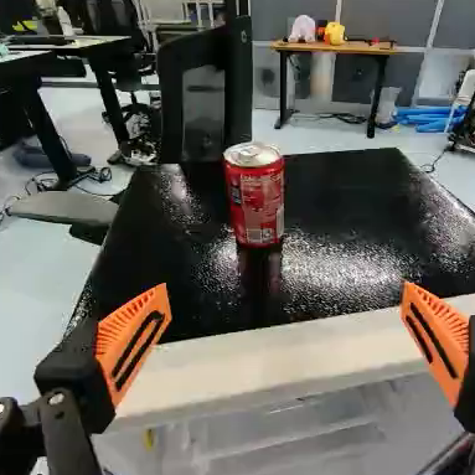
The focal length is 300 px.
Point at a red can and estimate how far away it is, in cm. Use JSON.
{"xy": [252, 164], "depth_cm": 27.0}
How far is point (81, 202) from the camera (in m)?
0.700
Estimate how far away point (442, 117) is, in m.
2.843
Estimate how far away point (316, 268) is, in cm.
31.1
